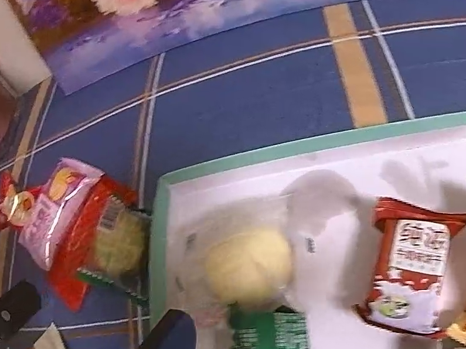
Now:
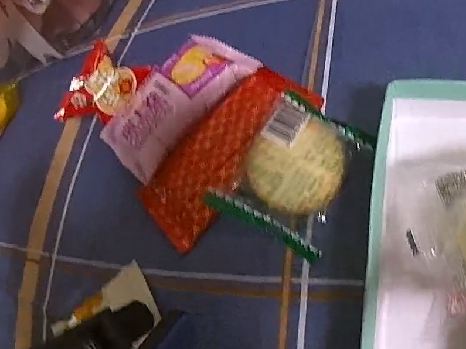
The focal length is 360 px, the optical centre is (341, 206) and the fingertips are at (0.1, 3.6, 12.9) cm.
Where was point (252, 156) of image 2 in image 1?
[96, 243]
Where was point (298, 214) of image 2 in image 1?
[124, 276]
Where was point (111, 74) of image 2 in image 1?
[16, 198]
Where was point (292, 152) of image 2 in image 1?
[114, 237]
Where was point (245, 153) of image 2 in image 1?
[93, 242]
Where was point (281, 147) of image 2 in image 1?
[109, 234]
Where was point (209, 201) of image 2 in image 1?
[80, 277]
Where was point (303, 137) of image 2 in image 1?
[119, 226]
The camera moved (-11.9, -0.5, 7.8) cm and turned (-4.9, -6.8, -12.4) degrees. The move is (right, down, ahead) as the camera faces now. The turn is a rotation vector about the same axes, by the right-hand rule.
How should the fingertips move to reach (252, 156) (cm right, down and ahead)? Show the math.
Same point in image 1: (96, 243)
Lens distortion: too large to triangulate
Depth by eye ≈ 17.7 cm
Right of the camera ≈ -4.5 cm
Down from the camera ≈ -2.6 cm
From the fingertips = (right, down, depth) - fingertips = (-4.5, -2.6, 17.7) - (0.1, 3.6, 12.9) = (-4.6, -6.2, 4.8) cm
Between the fingers? no
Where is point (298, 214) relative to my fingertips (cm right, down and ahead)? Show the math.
Same point in image 1: (124, 276)
Lens distortion: too large to triangulate
Depth by eye ≈ 17.6 cm
Right of the camera = (x - centre x) × depth / focal length = (298 - 341) × 17.6 / 360 = -2.1 cm
Down from the camera = (y - centre y) × depth / focal length = (214 - 206) × 17.6 / 360 = 0.4 cm
From the fingertips = (right, down, depth) - fingertips = (-2.1, 0.4, 17.6) - (0.1, 3.6, 12.9) = (-2.2, -3.2, 4.7) cm
Between the fingers? no
